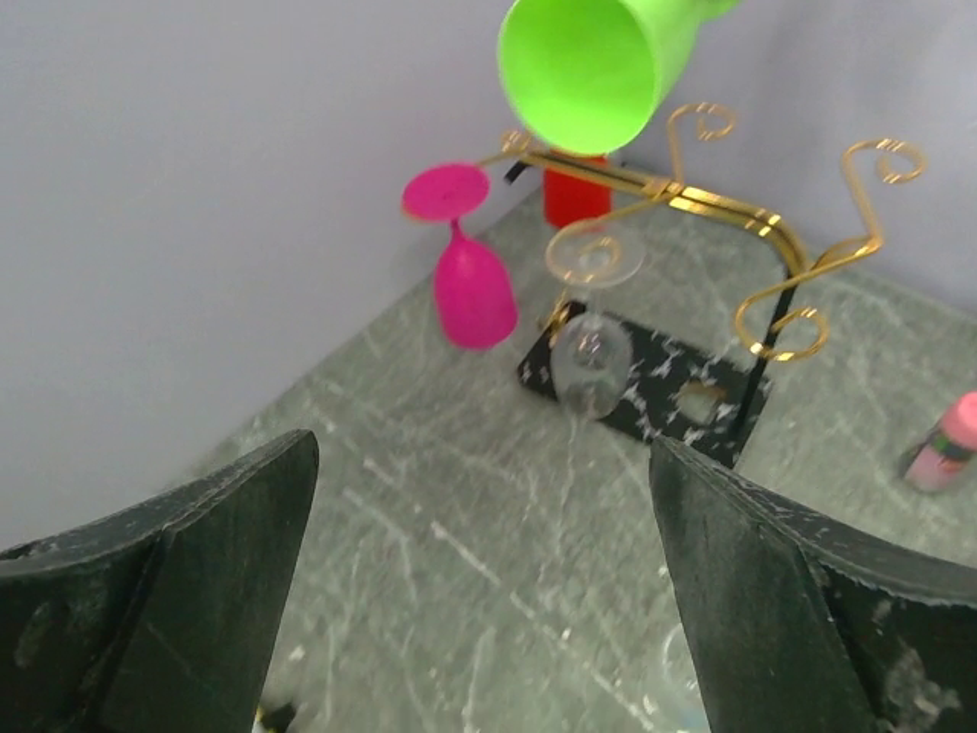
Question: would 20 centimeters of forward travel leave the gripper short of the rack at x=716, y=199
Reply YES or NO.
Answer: YES

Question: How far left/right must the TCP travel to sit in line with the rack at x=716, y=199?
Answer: Close to 17 centimeters to the right.

